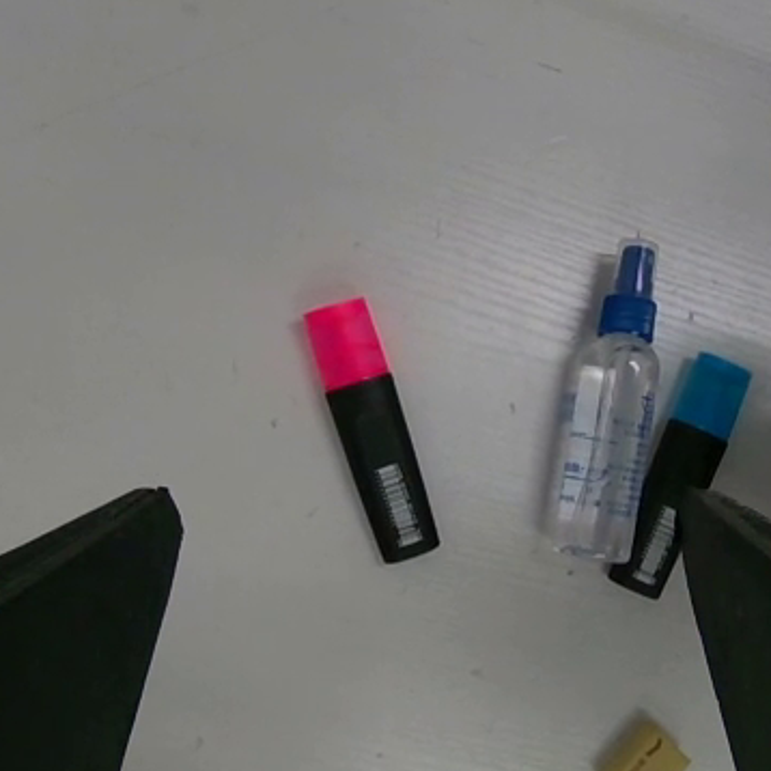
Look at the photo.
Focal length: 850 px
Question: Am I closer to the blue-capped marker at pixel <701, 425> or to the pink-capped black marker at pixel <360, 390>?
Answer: pink-capped black marker

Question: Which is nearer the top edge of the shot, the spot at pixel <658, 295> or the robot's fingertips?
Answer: the spot at pixel <658, 295>

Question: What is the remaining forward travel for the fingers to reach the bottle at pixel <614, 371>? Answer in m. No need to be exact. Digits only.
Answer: 0.15

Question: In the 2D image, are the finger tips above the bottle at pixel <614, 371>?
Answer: no

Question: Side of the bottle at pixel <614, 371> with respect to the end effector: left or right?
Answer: right

